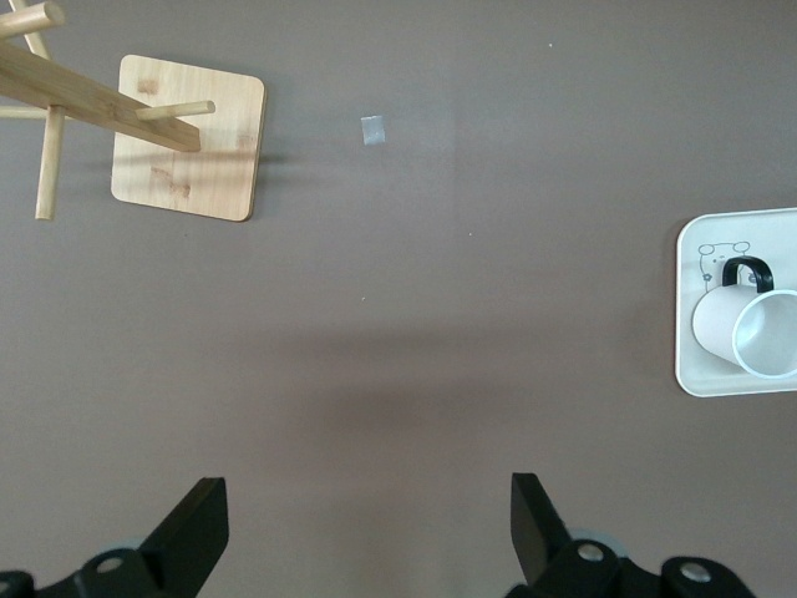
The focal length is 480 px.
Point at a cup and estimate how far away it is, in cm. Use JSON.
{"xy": [756, 348], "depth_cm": 57.0}
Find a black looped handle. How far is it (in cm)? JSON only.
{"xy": [762, 273], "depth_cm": 51.2}
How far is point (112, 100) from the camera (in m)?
0.38
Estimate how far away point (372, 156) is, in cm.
55.0
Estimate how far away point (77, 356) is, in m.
0.59
